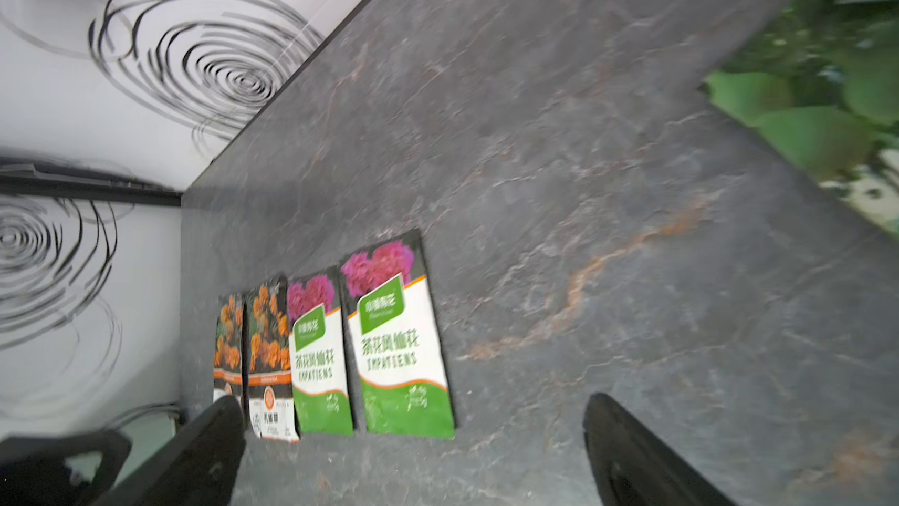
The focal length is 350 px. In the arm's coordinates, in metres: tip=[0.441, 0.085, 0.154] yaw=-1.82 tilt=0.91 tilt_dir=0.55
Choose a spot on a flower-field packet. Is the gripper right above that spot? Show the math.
Flower-field packet: pixel (387, 293)
Going straight down, the gripper lands at: (591, 332)
Error right in the picture ≈ -0.164 m
Error up in the picture ≈ 0.009 m
Picture right, in the arm's axes = (cos(yaw), sin(yaw)) = (cos(-1.82), sin(-1.82)) = (-0.247, -0.969)
Picture up, in the arm's axes = (-sin(yaw), cos(yaw)) = (0.969, -0.247)
Move = error right × picture right + error up × picture up = -0.164 × (-0.247, -0.969) + 0.009 × (0.969, -0.247) = (0.049, 0.157) m
Target = tip + move = (0.441, 0.085) + (0.049, 0.157) = (0.490, 0.242) m
Length of the move = √(0.049² + 0.157²) = 0.164 m
Lined up (within 0.02 m)? 0.164 ≥ 0.02, so no
